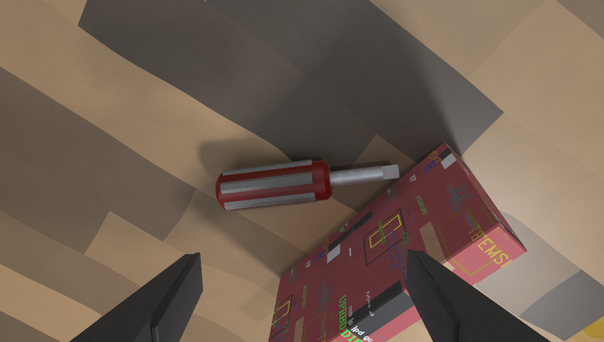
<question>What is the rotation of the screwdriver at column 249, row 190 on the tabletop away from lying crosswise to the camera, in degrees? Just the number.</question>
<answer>10</answer>
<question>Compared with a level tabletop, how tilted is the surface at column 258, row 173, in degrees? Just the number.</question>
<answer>67</answer>
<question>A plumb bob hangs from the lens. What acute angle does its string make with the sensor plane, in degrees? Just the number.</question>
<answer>64</answer>
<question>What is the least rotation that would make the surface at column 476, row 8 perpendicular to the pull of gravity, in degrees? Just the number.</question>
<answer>0</answer>
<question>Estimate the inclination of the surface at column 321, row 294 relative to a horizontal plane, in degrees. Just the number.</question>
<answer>90</answer>
